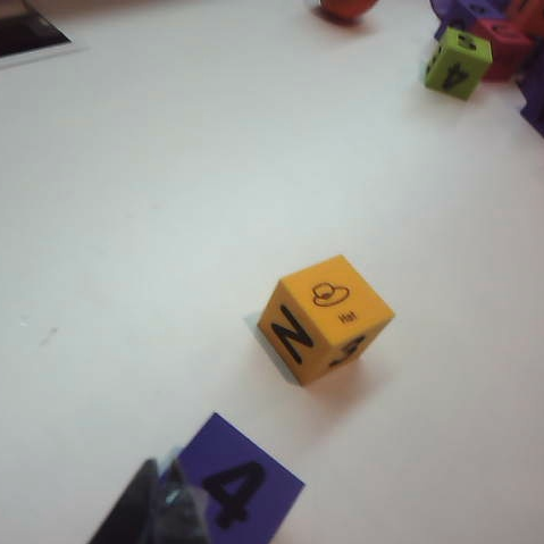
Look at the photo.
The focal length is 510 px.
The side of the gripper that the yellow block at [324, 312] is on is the right.
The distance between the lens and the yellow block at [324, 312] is 287 millimeters.
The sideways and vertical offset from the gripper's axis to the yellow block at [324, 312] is 70 millimeters to the right and 79 millimeters down.
